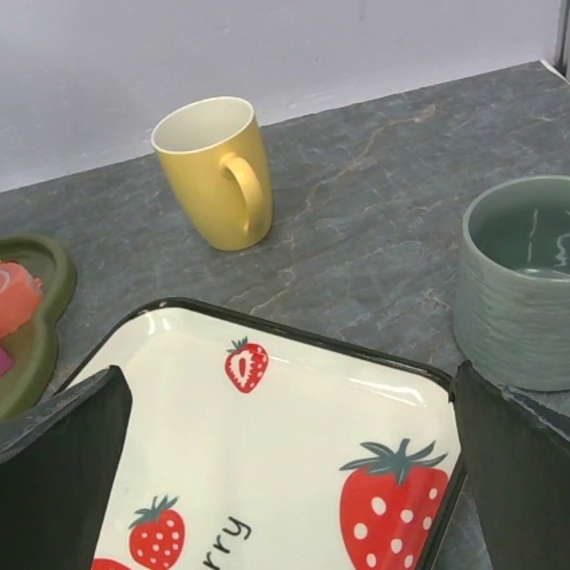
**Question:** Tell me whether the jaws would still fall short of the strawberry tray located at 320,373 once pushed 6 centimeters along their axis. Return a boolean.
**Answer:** True

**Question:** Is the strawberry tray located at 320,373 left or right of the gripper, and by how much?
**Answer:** 1.7 centimeters to the right.

